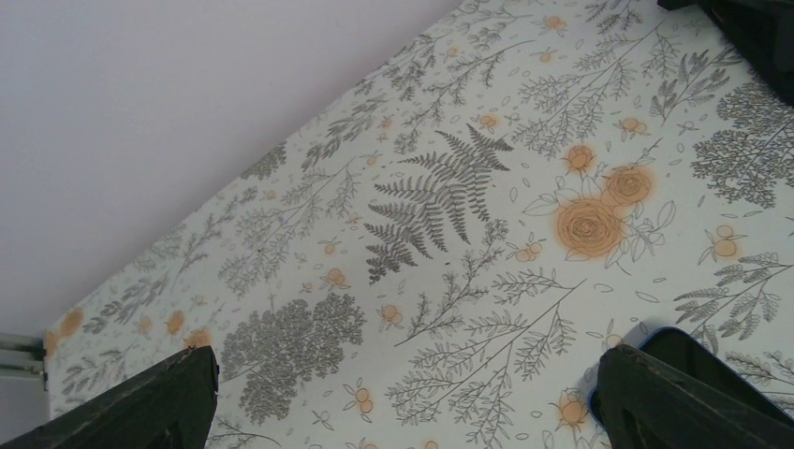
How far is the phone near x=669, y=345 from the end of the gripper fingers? The gap is 20.2 centimeters.
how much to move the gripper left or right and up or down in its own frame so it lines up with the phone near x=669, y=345 It's 14.9 centimeters right and 8.6 centimeters down in the gripper's frame.
